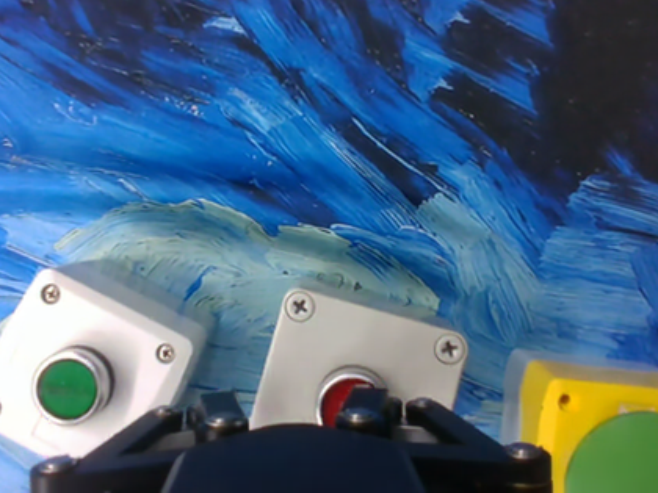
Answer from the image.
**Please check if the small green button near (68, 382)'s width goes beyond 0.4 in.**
yes

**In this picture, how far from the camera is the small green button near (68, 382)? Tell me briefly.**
Roughly 11 in.

